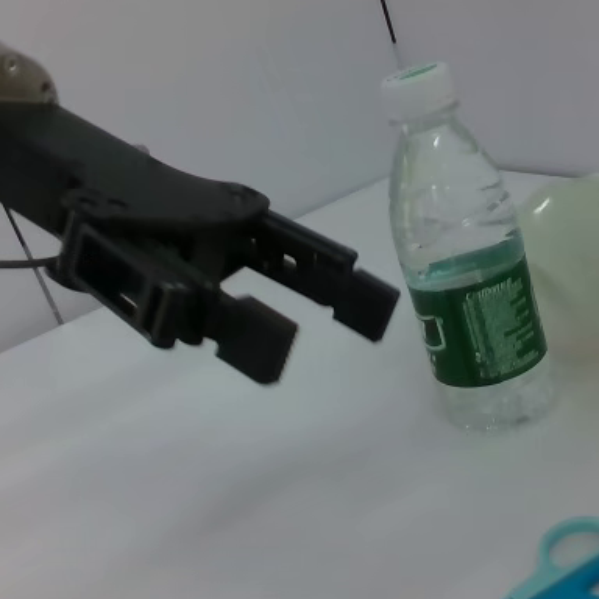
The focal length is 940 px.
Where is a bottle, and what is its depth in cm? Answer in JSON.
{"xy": [454, 226], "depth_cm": 43.0}
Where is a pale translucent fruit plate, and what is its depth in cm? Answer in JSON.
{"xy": [590, 226], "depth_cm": 60.6}
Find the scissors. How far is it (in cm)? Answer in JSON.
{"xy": [556, 593], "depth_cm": 34.4}
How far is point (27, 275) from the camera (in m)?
0.84
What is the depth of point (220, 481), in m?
0.51
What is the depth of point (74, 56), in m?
0.81
